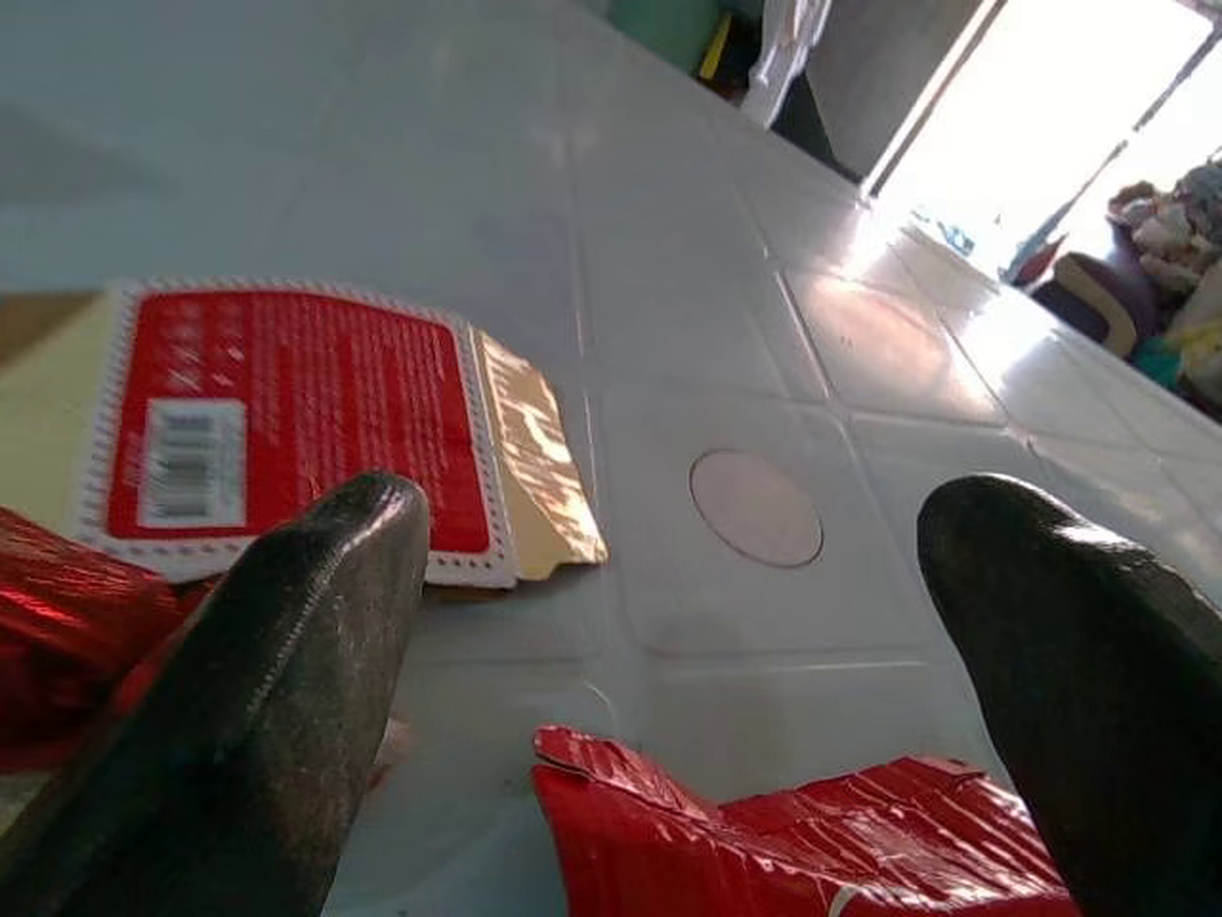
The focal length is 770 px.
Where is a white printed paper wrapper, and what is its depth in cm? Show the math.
Location: (252, 392)
Edges: (94, 427), (489, 437)
Span in pixels = sqrt((489 - 94)^2 + (437 - 427)^2) = 395 px
Real span: about 8.1 cm
Distance from the camera = focal length * real span / span in pixels = 770 * 8.1 / 395 = 15.8 cm
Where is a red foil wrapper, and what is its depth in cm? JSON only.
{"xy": [86, 587], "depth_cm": 10.7}
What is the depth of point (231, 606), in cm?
6.6
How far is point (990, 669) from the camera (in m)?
0.09
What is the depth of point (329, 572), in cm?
7.2
